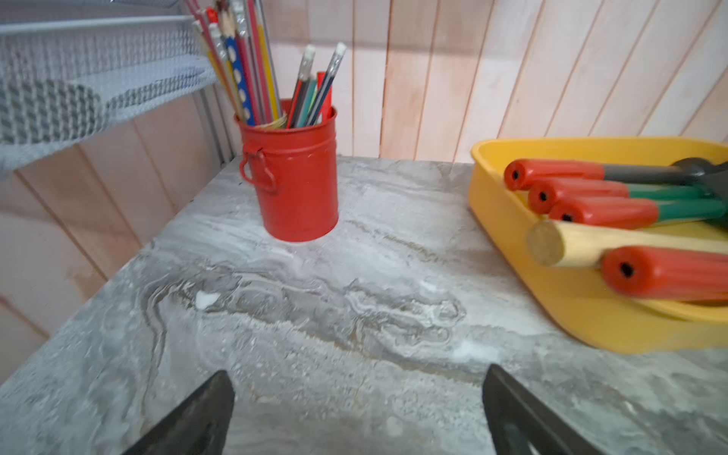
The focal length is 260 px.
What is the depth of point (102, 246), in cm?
28.1
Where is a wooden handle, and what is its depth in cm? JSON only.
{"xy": [565, 243], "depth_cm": 13.2}
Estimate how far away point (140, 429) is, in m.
0.152
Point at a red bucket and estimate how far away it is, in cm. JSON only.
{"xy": [292, 157], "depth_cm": 22.1}
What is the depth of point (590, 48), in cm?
35.9
